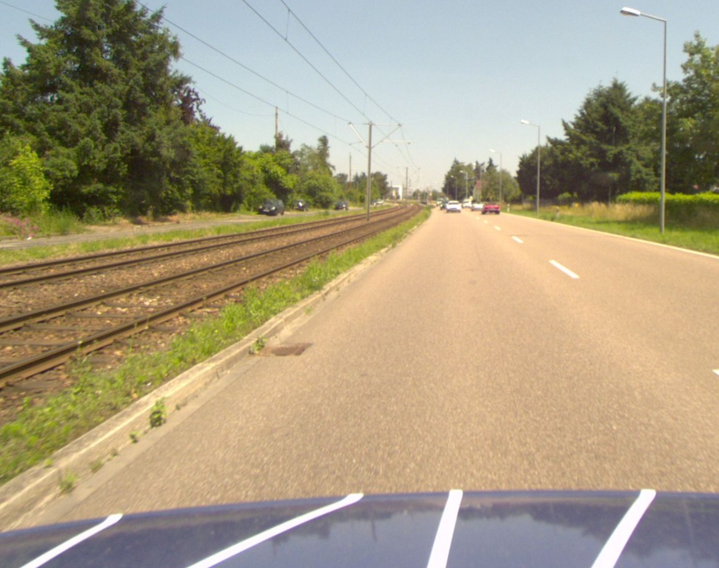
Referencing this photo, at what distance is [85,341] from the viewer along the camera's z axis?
762cm

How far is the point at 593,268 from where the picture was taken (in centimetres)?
1265

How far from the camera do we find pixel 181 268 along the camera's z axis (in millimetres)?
14286

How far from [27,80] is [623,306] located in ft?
101

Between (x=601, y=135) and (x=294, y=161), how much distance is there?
34.1 metres

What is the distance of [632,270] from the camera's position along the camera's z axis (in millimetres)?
12063

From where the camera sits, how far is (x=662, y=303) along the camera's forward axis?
8.26m

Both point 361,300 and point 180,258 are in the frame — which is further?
point 180,258

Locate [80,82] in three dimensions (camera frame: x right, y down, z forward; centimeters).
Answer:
(-1401, -1052, 3109)

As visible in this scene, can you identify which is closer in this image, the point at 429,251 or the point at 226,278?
the point at 226,278

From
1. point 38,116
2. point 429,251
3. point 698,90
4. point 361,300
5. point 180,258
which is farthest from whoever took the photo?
point 38,116

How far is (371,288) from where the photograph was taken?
1136 cm

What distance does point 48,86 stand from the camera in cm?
3004

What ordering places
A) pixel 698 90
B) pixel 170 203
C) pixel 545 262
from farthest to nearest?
pixel 170 203, pixel 698 90, pixel 545 262

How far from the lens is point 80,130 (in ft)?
96.6

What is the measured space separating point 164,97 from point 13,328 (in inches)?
1140

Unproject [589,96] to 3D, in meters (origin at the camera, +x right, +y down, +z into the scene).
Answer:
(28.73, -23.15, 64.53)

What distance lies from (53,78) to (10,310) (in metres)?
25.8

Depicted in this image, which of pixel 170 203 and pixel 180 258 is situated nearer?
pixel 180 258

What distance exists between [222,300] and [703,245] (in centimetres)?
1329

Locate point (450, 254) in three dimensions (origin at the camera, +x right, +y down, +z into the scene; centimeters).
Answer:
(277, -87, 1649)

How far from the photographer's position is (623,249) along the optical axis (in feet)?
54.8

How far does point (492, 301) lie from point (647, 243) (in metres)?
12.0
